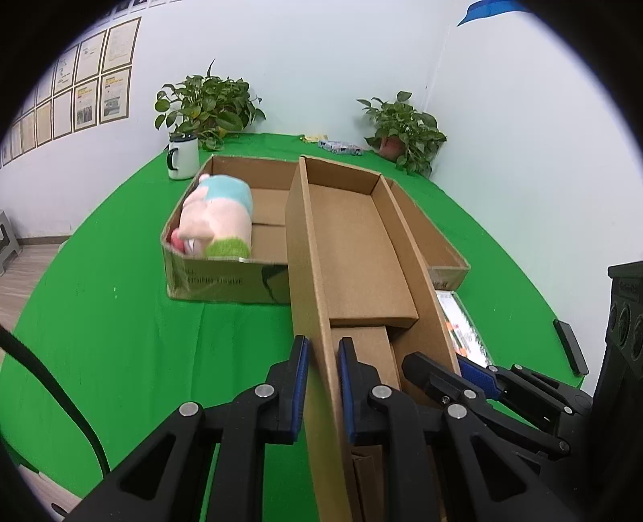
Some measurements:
Query: Guess how far the spot at pixel (142, 351) is from the lens. In centimetres, please. Use a full sentence.
Result: From the viewpoint of this photo, the spot at pixel (142, 351) is 21.3 centimetres away.
Query: the depth at the spot at pixel (162, 149) in centimetres? Use a full sentence.
Result: From where the picture was taken, the spot at pixel (162, 149) is about 100.5 centimetres away.
Query: Which one is more in the foreground, the spot at pixel (191, 445) or the spot at pixel (429, 81)? Use a full sentence.
Result: For the spot at pixel (191, 445) versus the spot at pixel (429, 81), closer to the camera is the spot at pixel (191, 445).
Query: distance from camera to the spot at pixel (502, 388) in centimetres? Use a full sentence.
Result: The spot at pixel (502, 388) appears at a camera distance of 11.0 centimetres.
